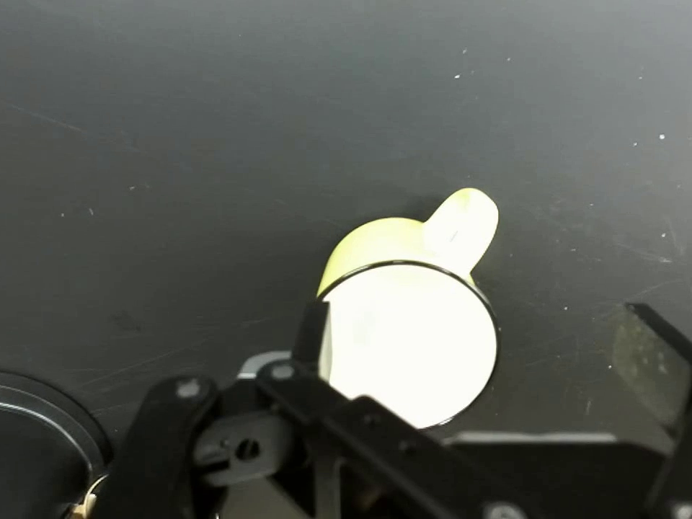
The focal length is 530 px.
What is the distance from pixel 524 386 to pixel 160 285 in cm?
24.8

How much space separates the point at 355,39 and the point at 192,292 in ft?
0.593

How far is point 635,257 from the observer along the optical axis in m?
0.315

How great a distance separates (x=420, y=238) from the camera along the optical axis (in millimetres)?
274

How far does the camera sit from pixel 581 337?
337 mm

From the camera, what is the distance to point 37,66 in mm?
295

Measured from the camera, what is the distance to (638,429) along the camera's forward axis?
36.3 centimetres

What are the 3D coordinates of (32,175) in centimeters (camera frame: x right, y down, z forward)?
(-18.1, -4.9, 31.8)

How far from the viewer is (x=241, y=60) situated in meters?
0.287

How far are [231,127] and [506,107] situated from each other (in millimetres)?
153

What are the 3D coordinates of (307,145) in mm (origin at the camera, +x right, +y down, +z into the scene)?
(-21, -64, 302)

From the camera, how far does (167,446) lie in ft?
0.305

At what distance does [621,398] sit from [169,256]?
0.314 m

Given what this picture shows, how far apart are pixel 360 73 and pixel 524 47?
0.088m

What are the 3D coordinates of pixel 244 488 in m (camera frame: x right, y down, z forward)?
(-0.075, 0.170, 0.397)

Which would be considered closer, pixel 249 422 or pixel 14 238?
pixel 249 422

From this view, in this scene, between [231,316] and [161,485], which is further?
[231,316]

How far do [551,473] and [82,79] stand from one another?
0.305m

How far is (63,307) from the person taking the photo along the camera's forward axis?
0.350 metres

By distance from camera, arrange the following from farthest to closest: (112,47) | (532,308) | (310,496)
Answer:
(532,308) → (112,47) → (310,496)

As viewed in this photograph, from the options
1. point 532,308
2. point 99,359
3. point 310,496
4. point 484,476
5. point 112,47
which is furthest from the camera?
point 99,359

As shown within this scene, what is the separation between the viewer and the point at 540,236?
0.313m

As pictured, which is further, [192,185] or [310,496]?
[192,185]
